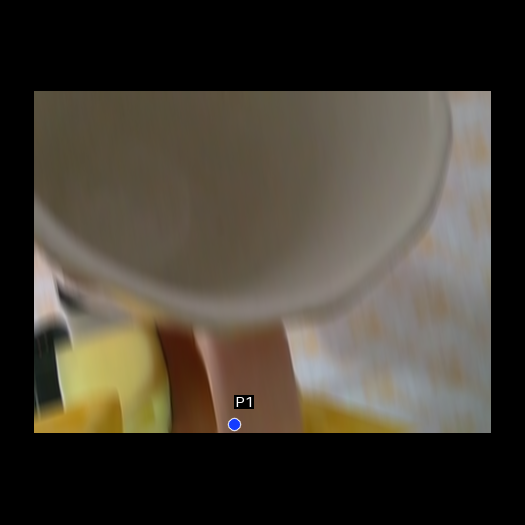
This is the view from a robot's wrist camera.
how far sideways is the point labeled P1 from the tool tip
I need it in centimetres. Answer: right 0.5
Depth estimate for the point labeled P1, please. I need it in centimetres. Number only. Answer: 7.2
